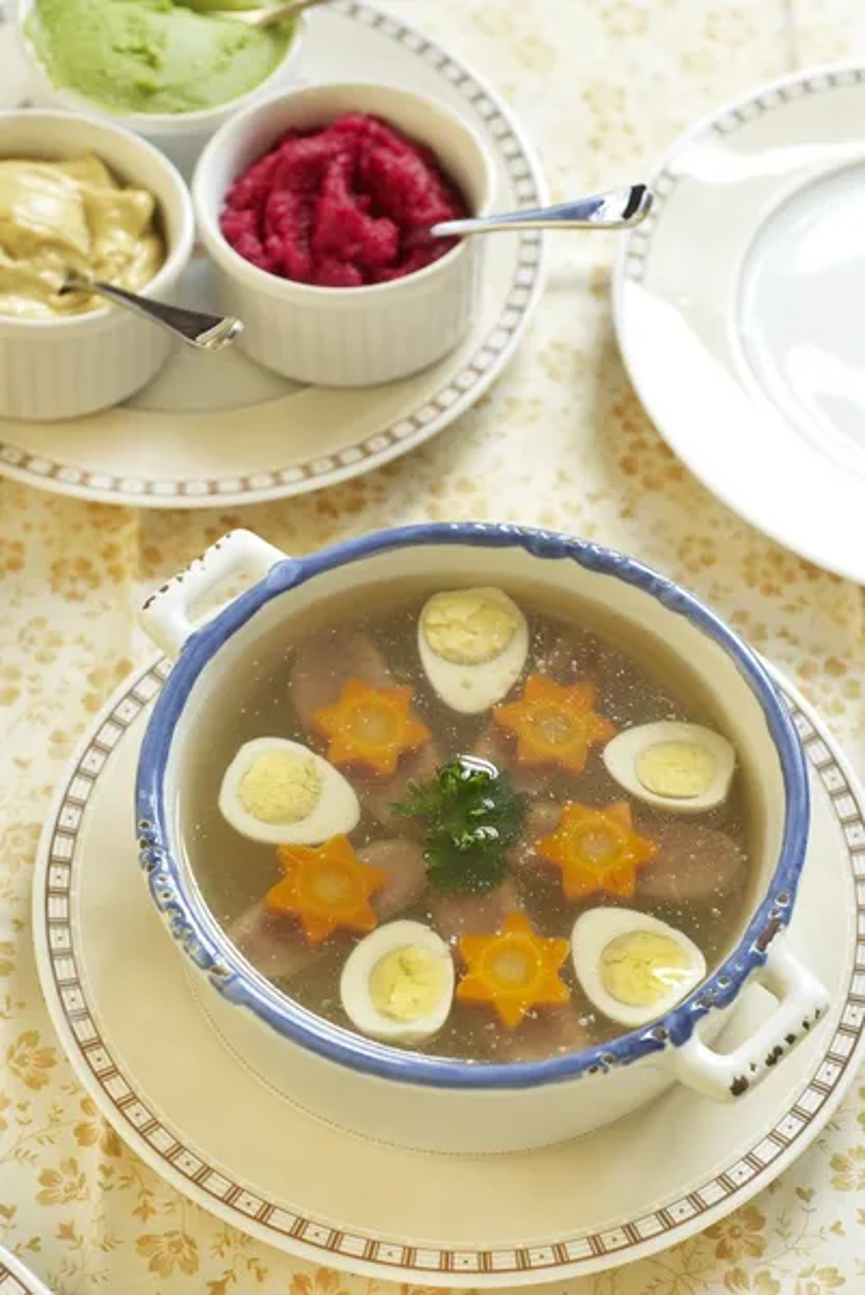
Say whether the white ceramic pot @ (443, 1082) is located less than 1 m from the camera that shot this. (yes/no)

yes

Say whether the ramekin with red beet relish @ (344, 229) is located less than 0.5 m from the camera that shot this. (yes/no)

no

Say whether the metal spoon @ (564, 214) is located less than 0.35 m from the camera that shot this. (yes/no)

no

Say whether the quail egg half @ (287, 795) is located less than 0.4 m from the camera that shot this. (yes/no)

no

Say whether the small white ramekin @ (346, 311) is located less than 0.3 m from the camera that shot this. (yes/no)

no

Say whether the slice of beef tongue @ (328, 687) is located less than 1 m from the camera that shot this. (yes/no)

yes

